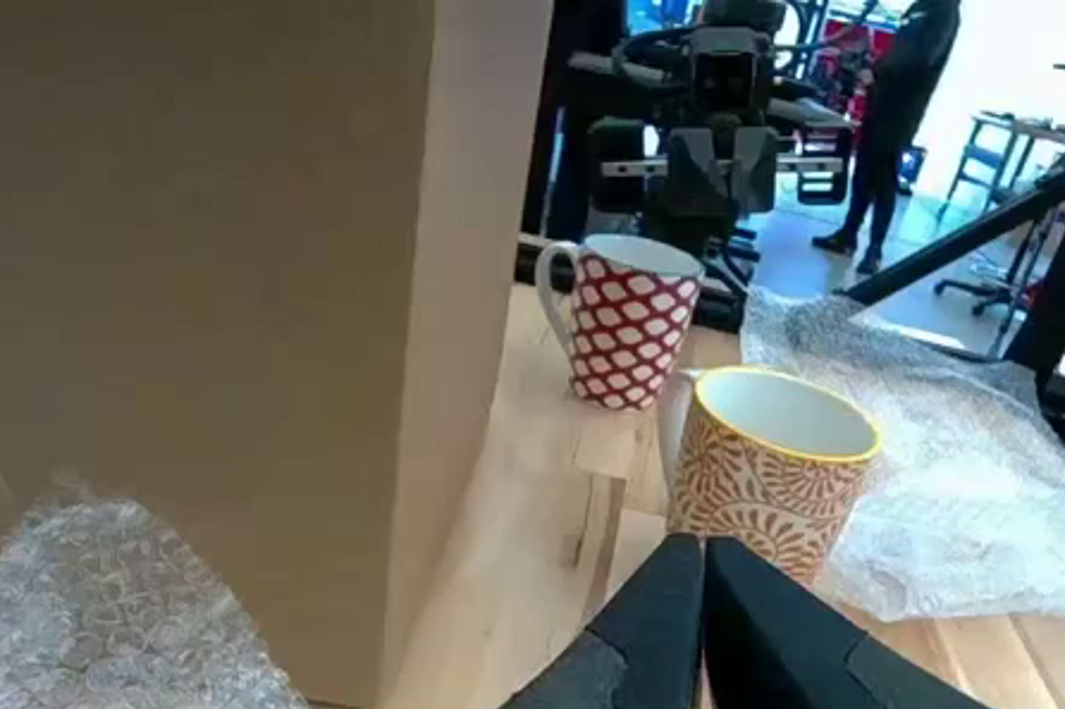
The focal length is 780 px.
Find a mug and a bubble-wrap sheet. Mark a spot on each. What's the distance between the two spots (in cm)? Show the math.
Mug: pixel (636, 273), depth ≈ 47.8 cm
Bubble-wrap sheet: pixel (992, 528), depth ≈ 45.7 cm
Gap across the image ≈ 26.2 cm
Depth gap = 47.8 - 45.7 = 2.1 cm
Straight-line distance = sqrt(gap across the image^2 + depth gap^2) = sqrt(26.2^2 + 2.1^2) = 26.3 cm
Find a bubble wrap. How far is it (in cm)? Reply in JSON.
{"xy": [99, 645], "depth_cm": 20.6}
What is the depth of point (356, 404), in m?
0.212
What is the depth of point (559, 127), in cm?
87.7
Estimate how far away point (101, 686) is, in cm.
20.1
